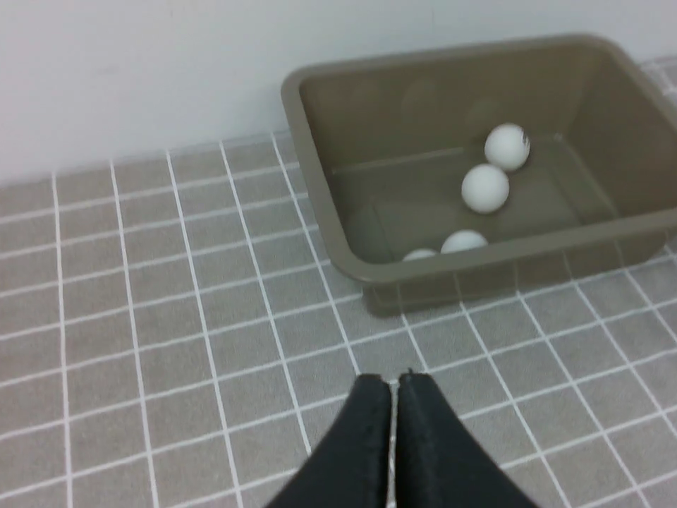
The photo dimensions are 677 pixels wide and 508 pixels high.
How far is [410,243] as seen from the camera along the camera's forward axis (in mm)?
528

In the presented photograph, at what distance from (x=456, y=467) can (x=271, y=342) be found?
39.2 centimetres

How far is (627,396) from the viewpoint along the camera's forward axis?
439 mm

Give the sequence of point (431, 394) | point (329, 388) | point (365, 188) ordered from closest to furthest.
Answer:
1. point (431, 394)
2. point (329, 388)
3. point (365, 188)

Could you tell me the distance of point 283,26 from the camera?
54.3cm

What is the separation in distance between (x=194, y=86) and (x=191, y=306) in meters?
0.197

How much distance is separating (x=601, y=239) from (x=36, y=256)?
0.423 m

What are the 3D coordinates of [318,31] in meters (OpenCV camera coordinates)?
(-0.017, -0.192, 0.557)

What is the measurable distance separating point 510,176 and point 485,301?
0.490 ft

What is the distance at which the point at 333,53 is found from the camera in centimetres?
57.8

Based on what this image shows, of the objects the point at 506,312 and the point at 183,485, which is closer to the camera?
the point at 183,485

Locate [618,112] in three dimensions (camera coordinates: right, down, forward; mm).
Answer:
(244, -124, 545)

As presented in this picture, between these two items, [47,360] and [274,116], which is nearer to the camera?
[47,360]

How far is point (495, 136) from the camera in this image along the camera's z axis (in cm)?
56.8

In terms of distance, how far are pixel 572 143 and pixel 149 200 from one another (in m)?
0.395

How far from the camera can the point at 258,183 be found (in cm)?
57.4

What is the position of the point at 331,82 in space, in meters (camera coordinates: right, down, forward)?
(-0.005, -0.140, 0.526)

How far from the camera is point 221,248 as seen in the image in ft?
1.722

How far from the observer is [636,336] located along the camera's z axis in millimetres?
473

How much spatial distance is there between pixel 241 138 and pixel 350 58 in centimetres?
12.7

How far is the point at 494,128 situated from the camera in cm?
59.8

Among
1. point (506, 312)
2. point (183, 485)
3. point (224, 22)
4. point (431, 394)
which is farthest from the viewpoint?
point (224, 22)

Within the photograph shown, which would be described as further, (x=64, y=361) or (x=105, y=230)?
(x=105, y=230)
